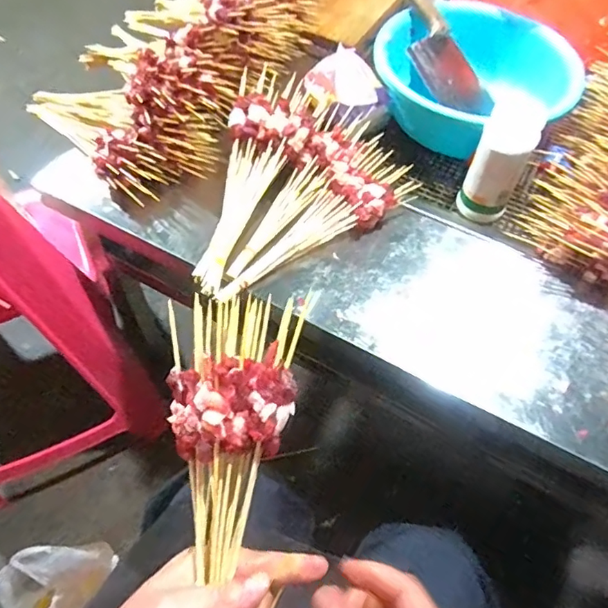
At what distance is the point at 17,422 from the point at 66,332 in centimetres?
53.4

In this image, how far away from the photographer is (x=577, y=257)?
63.2 cm

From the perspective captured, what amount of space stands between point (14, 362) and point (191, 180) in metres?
0.759

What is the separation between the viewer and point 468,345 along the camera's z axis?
1.959ft

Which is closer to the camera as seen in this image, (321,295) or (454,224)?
(321,295)

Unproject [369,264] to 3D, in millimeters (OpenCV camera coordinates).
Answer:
(83, -50, 652)

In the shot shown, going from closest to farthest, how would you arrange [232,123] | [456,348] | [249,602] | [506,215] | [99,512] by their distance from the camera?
[249,602] < [456,348] < [232,123] < [506,215] < [99,512]

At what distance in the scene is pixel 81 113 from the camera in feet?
2.505

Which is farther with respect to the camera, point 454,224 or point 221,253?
point 454,224

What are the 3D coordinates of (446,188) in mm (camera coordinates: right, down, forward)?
(208, -169, 757)

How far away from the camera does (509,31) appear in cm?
82.3

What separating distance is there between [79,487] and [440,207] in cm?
86.8

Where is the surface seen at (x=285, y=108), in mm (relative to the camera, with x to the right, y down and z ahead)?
(-23, -240, 640)

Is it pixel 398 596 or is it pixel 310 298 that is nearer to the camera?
pixel 398 596

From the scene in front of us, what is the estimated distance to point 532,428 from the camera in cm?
53.8

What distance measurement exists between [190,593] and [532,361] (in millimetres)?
436

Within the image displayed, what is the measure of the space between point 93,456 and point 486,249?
2.706 feet

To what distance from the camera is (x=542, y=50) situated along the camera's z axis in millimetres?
808

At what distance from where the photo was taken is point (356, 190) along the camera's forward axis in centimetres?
65.7

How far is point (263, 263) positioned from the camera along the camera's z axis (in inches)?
24.95

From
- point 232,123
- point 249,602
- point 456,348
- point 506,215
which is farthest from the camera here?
point 506,215

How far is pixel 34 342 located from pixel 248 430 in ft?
3.497

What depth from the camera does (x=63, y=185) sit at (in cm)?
75.6
